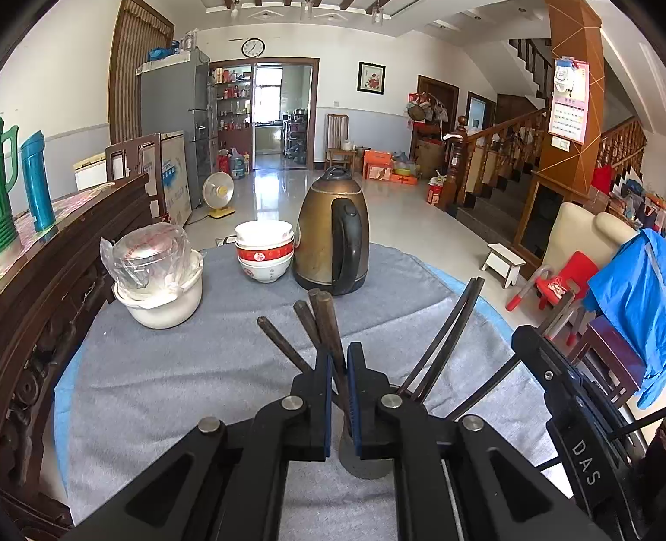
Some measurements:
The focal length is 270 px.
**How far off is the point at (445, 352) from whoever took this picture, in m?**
Around 0.214 meters.

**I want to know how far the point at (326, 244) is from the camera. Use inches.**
Around 18.3 inches.

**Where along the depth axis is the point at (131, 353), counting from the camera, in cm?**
Around 33.8 centimeters.

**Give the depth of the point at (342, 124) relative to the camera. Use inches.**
Around 154.9 inches.

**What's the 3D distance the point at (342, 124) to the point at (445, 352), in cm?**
Around 448.7 centimeters.

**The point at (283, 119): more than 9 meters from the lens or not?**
No.

